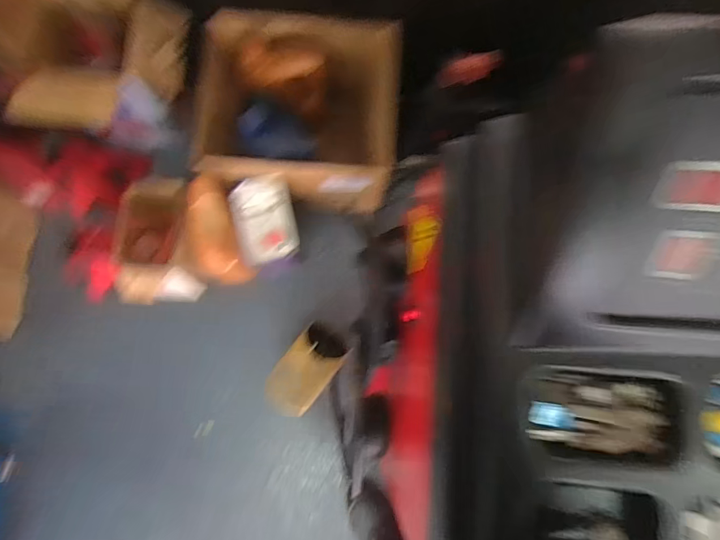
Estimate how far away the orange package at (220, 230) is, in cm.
92.6
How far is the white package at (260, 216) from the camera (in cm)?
92.9
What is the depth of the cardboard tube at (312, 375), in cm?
92.5
